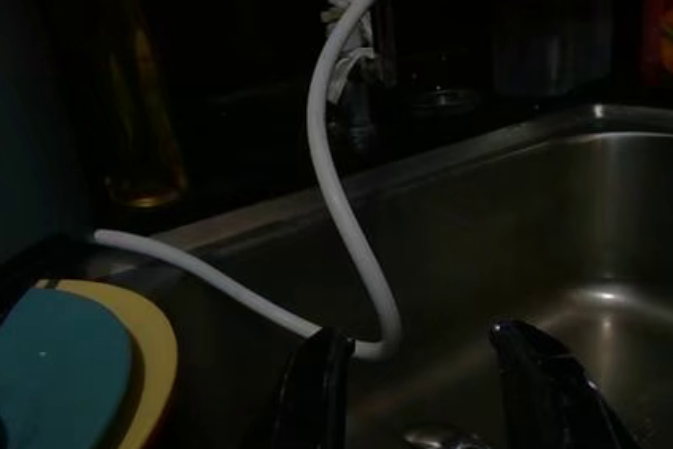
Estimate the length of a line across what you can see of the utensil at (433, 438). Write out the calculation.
Actual size ≈ 7.1 cm
Opposite edges: (403, 435), (487, 444)
Apparent size = sqrt((487 - 403)^2 + (444 - 435)^2) = 84 px
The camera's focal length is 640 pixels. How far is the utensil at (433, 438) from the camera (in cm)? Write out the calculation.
Depth = focal length * actual size / apparent size = 640 * 7.1 / 84 = 54.1 cm
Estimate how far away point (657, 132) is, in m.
0.612
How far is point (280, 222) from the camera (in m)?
0.495
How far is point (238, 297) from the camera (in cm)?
44.4
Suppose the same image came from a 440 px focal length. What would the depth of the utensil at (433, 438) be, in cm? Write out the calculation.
Depth = focal length * actual size / apparent size = 440 * 7.1 / 84 = 37.2 cm
